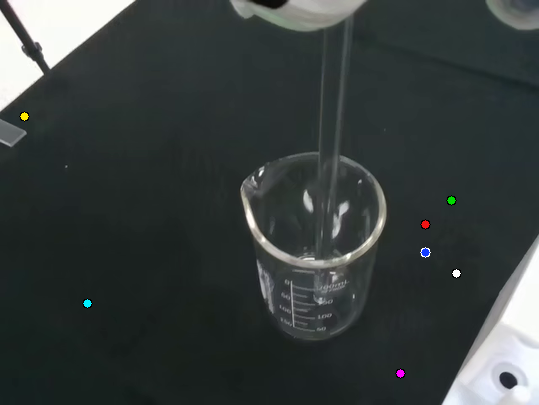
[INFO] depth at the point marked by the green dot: 36.6 cm.
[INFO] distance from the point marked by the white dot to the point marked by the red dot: 4.1 cm.
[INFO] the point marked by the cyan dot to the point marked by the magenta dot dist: 19.6 cm.
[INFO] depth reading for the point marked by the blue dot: 34.1 cm.
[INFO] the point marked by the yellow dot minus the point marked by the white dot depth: 10.7 cm.
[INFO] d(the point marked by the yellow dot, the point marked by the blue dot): 34.1 cm.
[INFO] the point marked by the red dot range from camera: 35.4 cm.
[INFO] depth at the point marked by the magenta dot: 29.5 cm.
